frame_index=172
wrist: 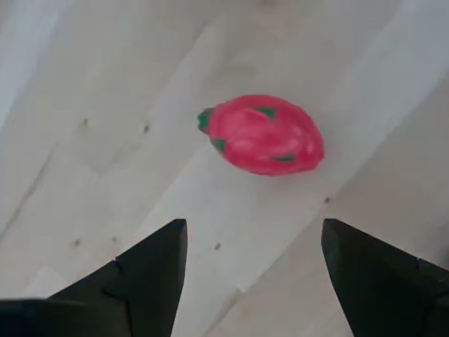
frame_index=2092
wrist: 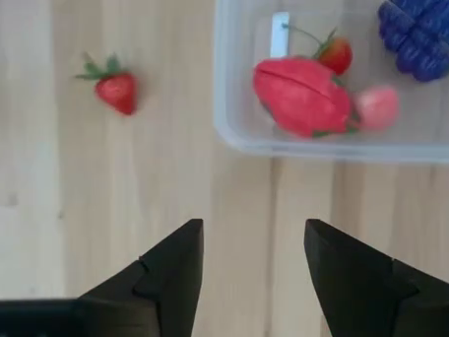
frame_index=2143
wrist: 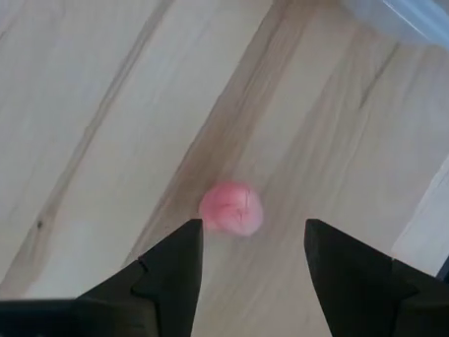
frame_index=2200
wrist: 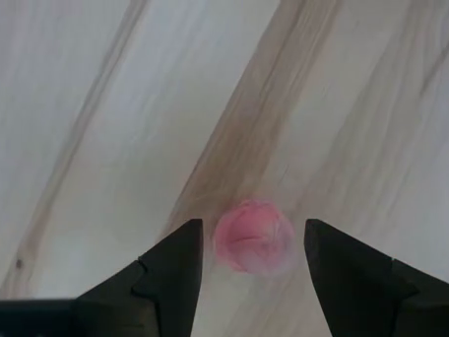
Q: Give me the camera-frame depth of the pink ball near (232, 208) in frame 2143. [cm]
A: around 15.2 centimeters
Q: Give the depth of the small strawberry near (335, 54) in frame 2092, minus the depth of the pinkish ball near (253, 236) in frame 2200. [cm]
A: 8.3 centimeters
